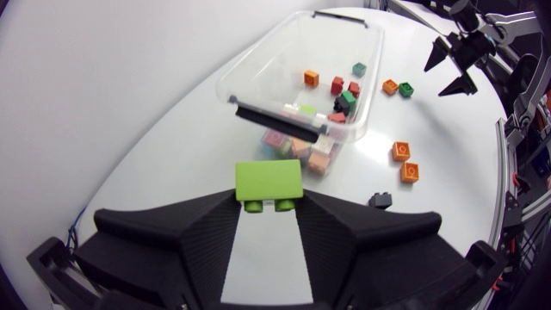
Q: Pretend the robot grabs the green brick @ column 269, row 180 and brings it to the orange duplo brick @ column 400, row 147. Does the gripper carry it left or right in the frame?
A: Right
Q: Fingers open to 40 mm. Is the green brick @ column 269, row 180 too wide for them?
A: No
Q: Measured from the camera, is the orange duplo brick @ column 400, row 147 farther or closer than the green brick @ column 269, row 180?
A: Farther
